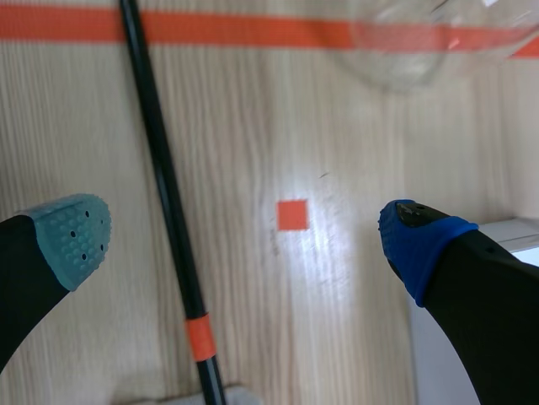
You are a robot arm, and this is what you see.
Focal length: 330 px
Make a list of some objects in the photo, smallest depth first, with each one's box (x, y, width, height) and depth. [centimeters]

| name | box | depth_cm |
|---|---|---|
| black rod | [120, 0, 106, 405] | 18.3 |
| clear glass container | [350, 0, 189, 91] | 22.8 |

